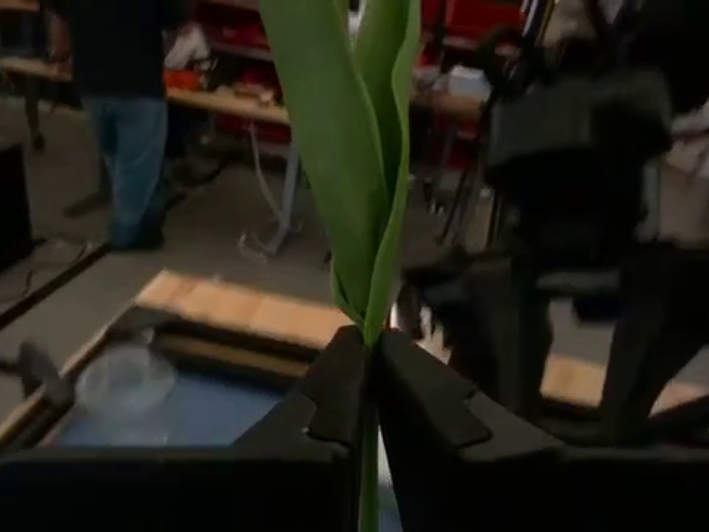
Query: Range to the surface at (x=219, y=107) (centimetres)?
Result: About 235.6 centimetres.
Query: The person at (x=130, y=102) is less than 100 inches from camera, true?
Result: Yep.
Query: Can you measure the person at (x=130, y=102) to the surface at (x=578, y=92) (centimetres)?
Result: About 210.8 centimetres.
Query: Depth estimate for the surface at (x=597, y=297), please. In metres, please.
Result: About 0.210 metres.
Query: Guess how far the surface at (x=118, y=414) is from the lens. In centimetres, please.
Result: About 32.9 centimetres.
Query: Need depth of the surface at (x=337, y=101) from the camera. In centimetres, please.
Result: About 9.4 centimetres.
